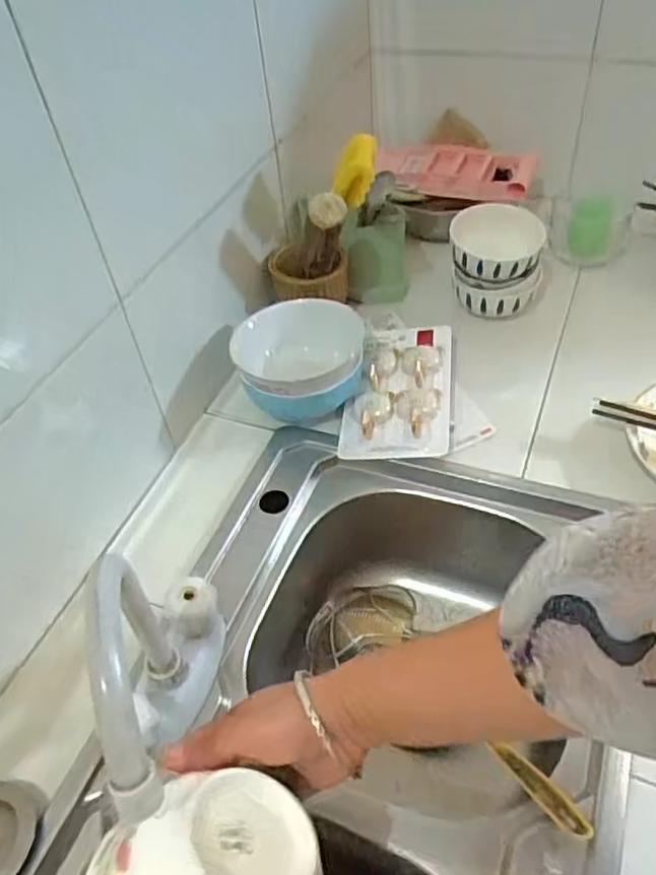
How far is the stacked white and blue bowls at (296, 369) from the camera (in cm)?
77.2
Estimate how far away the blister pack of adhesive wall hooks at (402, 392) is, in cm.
77.1
